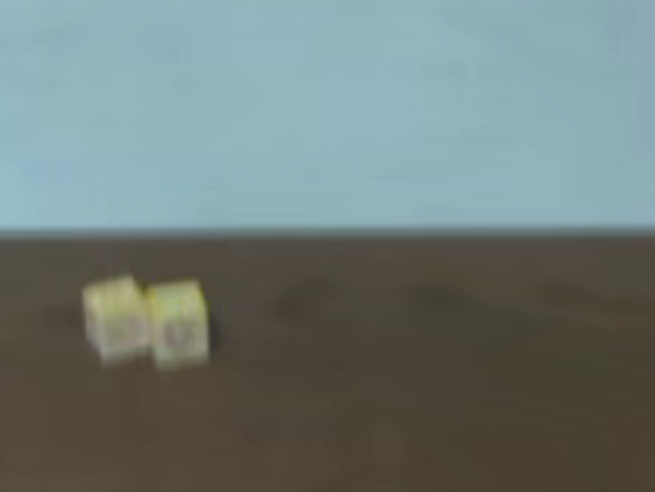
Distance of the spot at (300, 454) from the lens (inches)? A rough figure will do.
Roughly 19in.

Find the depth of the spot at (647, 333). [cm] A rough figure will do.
57cm, roughly.

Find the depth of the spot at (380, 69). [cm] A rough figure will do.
60cm.

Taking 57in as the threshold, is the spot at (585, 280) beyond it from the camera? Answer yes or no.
no

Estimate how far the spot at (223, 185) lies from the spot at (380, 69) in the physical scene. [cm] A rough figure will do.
Somewhere around 13cm.

